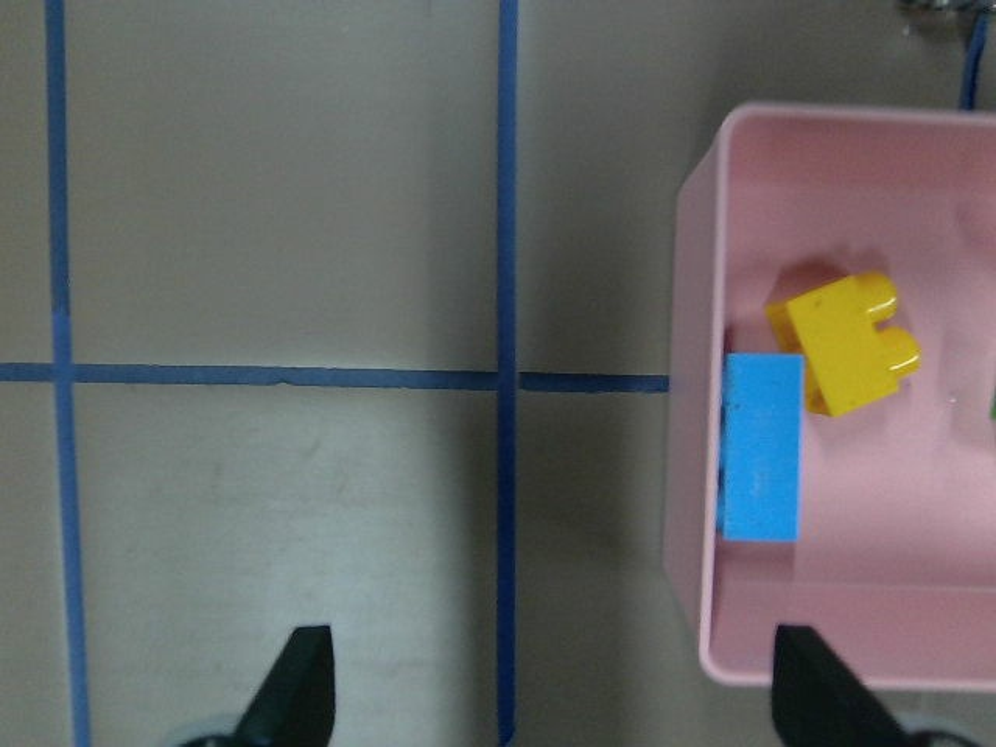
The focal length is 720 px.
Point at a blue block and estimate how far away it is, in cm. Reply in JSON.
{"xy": [763, 382], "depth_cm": 36.6}
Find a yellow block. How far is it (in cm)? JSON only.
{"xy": [859, 361], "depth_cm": 36.9}
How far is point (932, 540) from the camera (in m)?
0.41
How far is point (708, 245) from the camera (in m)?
0.31
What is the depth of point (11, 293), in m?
0.39
